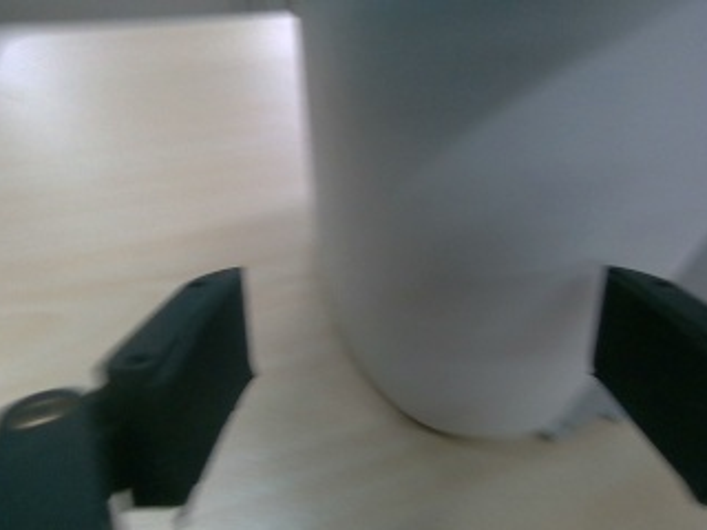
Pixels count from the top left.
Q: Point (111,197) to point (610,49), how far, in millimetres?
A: 260 mm or so.
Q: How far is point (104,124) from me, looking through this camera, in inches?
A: About 12.6 in.
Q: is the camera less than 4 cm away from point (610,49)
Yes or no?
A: no
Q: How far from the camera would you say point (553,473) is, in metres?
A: 0.179 m or so.
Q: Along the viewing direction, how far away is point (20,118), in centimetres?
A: 31.9 cm, roughly.
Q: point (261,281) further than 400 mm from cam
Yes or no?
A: no
